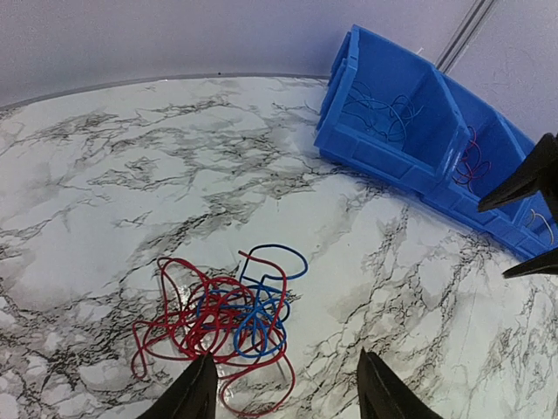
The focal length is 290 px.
What's the 3D distance point (117, 168) to point (36, 301)?
=> 0.146 m.
What's the camera's distance to point (117, 168)?
=> 0.252 m.
Has point (95, 311) got more than 0.13 m of space between it and the camera?
=> Yes.
So how far away from us is point (385, 111) in this picture?
=> 0.463 m.
For point (146, 153) and point (36, 301), whose distance to the camera is larger?
=> Point (146, 153).
